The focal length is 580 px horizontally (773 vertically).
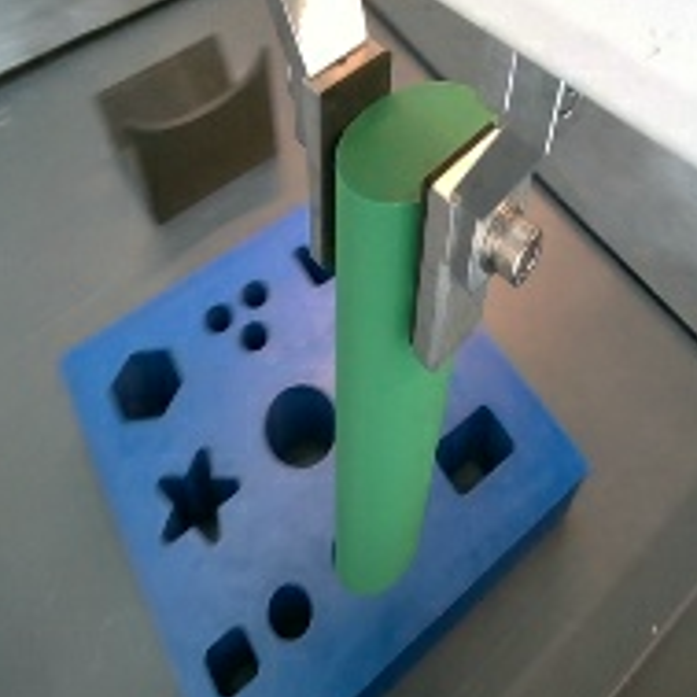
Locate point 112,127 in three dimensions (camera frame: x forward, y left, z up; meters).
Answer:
(0.513, 0.206, 0.144)

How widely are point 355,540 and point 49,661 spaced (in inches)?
8.20

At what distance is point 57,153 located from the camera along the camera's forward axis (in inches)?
20.88

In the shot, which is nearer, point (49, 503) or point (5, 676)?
point (5, 676)

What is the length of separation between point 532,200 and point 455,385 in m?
0.20

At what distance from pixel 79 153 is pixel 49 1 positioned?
147 mm

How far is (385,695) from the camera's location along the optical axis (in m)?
0.31

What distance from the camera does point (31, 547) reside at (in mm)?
355

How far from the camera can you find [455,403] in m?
0.34

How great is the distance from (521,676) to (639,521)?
0.364 ft

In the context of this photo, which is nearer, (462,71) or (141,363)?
(141,363)

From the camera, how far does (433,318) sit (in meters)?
0.13

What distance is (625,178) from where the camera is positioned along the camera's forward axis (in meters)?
0.46

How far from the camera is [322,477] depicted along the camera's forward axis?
0.32 meters

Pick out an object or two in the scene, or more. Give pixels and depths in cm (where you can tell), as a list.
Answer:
- blue board (374, 650): 27.5 cm
- dark fixture (189, 112)

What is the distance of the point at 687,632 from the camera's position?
0.31 m

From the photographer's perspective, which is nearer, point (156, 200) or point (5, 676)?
point (5, 676)

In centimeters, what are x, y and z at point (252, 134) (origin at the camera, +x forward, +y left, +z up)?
(49.9, 8.1, 13.5)
